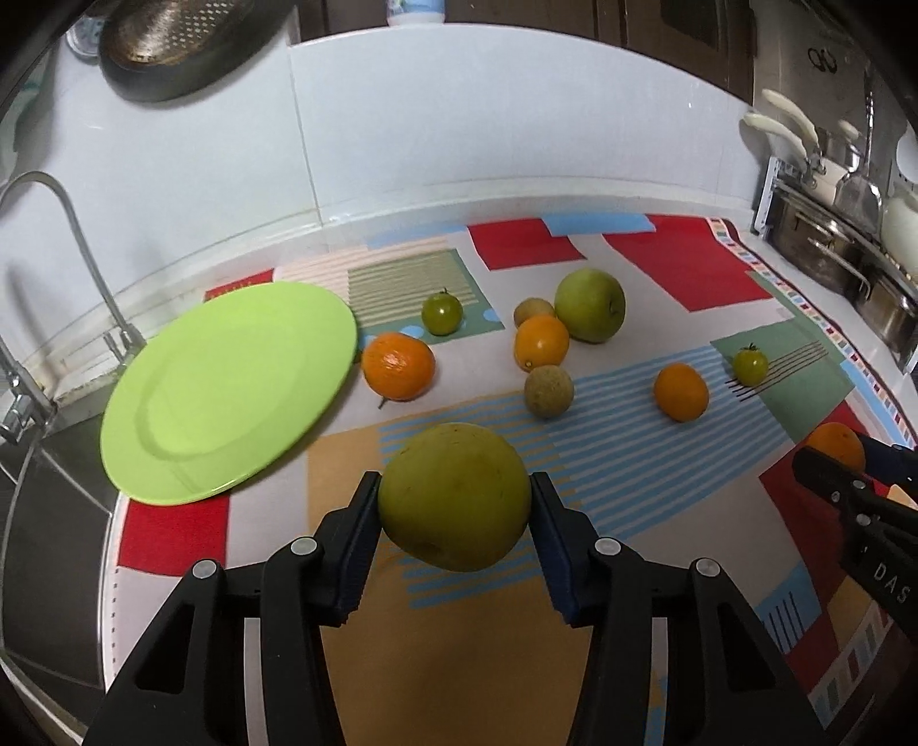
[request] would the green apple seen at 454,493 be more than 10 cm across
Return a boolean.
[reply] False
[request] The green apple seen at 454,493 — depth? Tell me briefly.
[reply] About 8.9 cm from the camera.
[request] Give me the range from the camera to the lime-green plate seen at 228,387. Answer in a sentence.
[reply] It's about 21.0 cm away.
